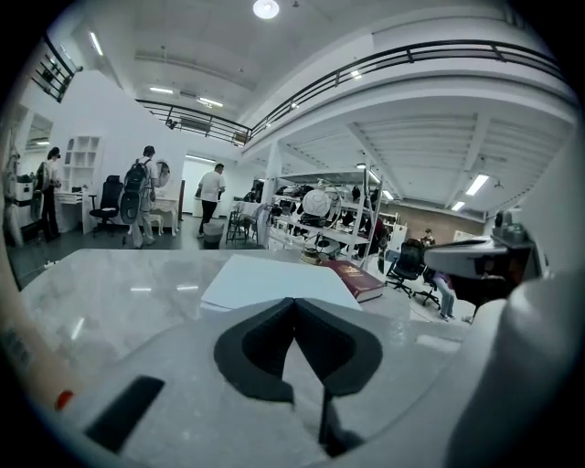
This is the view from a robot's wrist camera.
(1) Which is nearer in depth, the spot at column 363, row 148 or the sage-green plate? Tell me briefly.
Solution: I don't see a sage-green plate.
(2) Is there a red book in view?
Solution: Yep.
